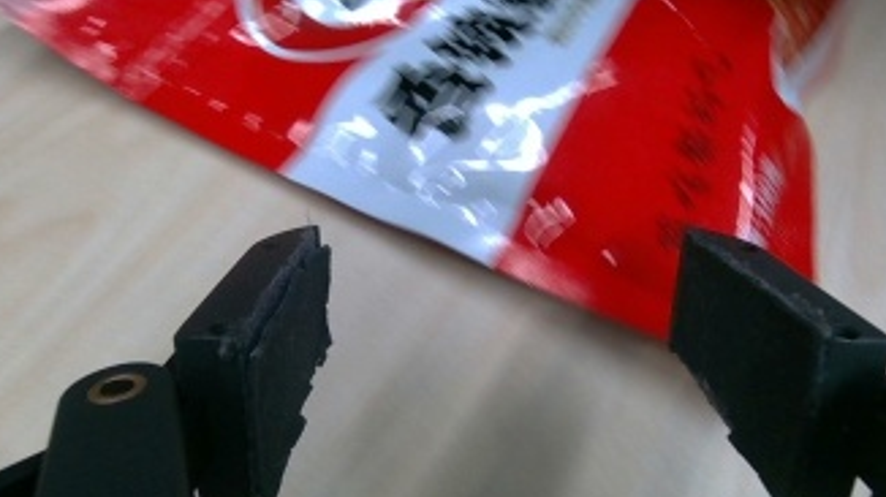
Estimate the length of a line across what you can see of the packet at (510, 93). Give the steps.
Physical size ≈ 21.6 cm
Edge pixels: (13, 18), (808, 139)
Size in pixels = √((808 - 13)² + (139 - 18)²) = 804 px
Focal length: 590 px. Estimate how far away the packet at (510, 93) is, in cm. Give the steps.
Distance = focal length × physical size / size in pixels = 590 × 21.6 / 804 = 15.9 cm
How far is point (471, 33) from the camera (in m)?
0.167
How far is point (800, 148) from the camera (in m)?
0.147
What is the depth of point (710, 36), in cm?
15.4
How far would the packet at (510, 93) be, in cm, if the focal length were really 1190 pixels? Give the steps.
Distance = focal length × physical size / size in pixels = 1190 × 21.6 / 804 = 32.0 cm
